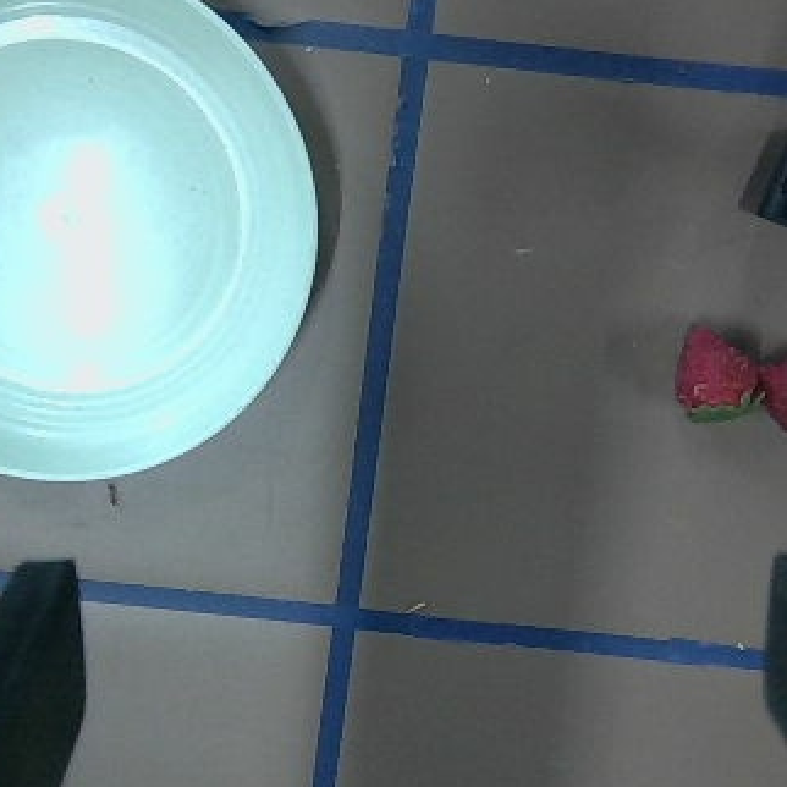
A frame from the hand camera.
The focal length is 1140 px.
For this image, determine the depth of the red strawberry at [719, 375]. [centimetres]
Around 43.2 cm.
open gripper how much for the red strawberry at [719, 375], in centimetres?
Around 2.8 cm.
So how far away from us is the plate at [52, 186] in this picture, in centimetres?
Around 43.9 cm.
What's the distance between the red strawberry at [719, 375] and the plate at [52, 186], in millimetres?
Around 264 mm.
